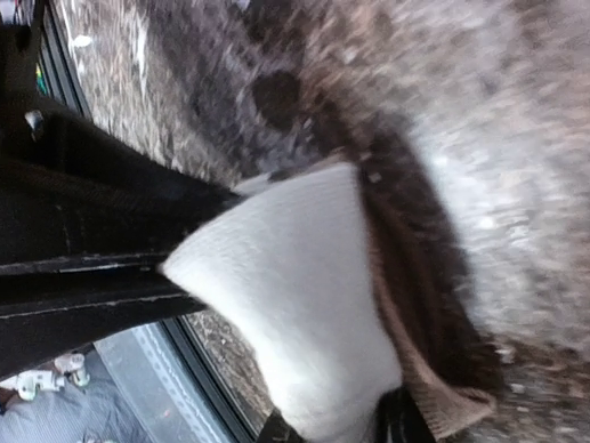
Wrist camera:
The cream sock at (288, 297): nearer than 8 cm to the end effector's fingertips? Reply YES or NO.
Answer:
YES.
